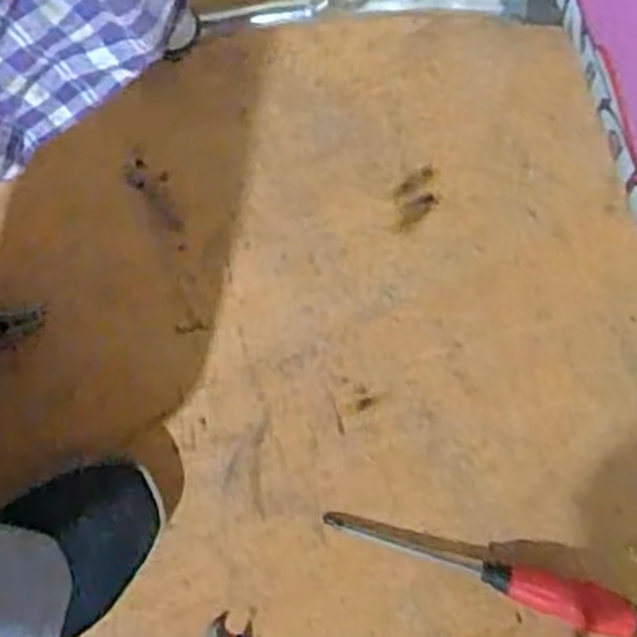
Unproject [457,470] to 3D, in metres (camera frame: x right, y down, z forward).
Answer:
(0.102, 0.111, 0.685)

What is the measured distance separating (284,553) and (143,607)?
0.106 meters

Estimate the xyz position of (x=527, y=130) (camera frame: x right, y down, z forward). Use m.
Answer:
(0.168, -0.152, 0.729)

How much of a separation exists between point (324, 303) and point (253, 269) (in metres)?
0.061

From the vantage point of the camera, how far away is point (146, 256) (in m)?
0.692

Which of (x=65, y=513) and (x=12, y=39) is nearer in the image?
(x=12, y=39)

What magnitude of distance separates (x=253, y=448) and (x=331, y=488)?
6.4cm

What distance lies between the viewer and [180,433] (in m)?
0.668

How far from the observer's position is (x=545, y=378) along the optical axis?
70.5 centimetres

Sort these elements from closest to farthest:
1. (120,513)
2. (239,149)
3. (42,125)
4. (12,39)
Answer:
(12,39) → (42,125) → (120,513) → (239,149)

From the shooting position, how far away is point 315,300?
693 millimetres

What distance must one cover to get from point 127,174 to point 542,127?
0.335 meters

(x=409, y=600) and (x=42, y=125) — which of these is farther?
(x=409, y=600)

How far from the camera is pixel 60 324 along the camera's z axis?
2.245ft

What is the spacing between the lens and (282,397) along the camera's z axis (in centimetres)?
67.5

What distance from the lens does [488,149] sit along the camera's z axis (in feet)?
2.373

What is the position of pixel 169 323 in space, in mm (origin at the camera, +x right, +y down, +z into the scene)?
(-114, 4, 683)

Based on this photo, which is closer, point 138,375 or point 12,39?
point 12,39

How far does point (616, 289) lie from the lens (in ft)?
2.364

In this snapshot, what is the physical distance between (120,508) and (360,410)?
0.614ft

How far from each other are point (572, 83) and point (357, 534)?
15.55 inches

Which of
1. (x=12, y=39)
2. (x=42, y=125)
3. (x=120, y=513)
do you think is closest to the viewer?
(x=12, y=39)

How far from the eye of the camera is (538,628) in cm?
66.6
